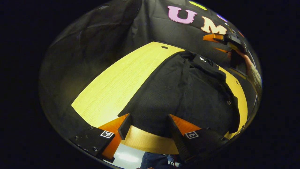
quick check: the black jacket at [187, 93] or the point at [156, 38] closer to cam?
The black jacket at [187, 93] and the point at [156, 38] differ in depth, and the closer of them is the black jacket at [187, 93].
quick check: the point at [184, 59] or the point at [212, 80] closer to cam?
The point at [184, 59] and the point at [212, 80] differ in depth, and the closer of them is the point at [212, 80].
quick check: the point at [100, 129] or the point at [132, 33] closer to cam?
The point at [100, 129] and the point at [132, 33] differ in depth, and the closer of them is the point at [100, 129].
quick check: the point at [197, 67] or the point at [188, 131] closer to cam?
The point at [197, 67] and the point at [188, 131] differ in depth, and the closer of them is the point at [188, 131].
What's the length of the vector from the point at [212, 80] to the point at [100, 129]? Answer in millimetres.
The 3D distance between the point at [212, 80] and the point at [100, 129] comes to 386 millimeters.
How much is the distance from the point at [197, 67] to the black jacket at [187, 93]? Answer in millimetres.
Measured point to point, the point at [197, 67] and the black jacket at [187, 93] are 190 millimeters apart.
